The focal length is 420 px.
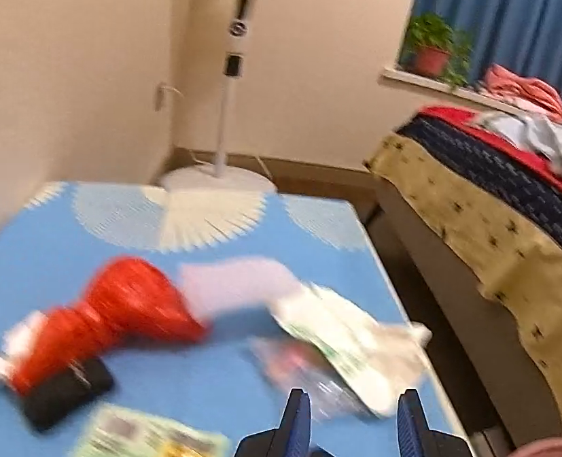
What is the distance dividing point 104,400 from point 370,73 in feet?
4.846

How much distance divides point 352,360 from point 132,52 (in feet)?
2.828

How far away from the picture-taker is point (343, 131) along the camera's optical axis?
1.579 metres

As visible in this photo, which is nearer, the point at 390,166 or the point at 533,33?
the point at 390,166

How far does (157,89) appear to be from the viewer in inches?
46.21

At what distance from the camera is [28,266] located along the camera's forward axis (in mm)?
378

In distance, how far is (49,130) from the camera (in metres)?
0.540

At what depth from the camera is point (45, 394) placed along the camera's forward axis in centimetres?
23.3

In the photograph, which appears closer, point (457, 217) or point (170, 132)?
point (457, 217)

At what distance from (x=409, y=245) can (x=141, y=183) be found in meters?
0.769

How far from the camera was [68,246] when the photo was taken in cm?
42.1

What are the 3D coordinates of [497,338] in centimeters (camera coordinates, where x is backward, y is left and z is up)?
(-56.6, -33.2, -16.3)

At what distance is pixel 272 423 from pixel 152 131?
112.6 centimetres

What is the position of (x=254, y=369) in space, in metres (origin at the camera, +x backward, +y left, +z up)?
(-0.306, 0.022, -0.106)

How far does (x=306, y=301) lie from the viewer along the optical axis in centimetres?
35.9

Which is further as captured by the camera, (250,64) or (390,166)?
(250,64)

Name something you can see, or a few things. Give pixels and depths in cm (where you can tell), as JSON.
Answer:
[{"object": "clear wrapper", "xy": [308, 377]}, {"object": "red plastic bag", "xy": [118, 316], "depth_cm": 28.6}, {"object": "black block", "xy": [67, 394], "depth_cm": 23.9}, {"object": "potted plant", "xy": [434, 47], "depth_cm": 161.9}]

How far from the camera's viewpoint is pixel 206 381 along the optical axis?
0.950 ft
